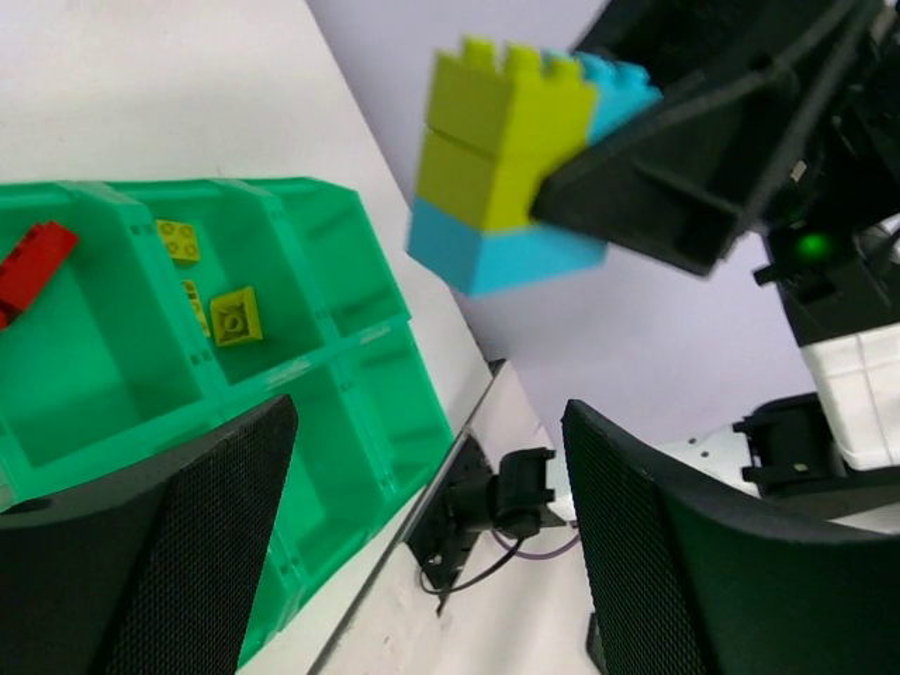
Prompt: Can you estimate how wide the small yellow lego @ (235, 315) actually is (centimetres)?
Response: around 3.9cm

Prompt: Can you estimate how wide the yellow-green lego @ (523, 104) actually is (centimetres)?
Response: around 2.5cm

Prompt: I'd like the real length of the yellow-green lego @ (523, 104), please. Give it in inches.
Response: around 1.7in

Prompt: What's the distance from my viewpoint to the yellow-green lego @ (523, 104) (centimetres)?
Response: around 12.8cm

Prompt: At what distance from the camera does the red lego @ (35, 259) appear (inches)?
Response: around 13.1in

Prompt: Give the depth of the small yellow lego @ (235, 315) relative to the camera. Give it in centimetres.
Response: around 45.2cm

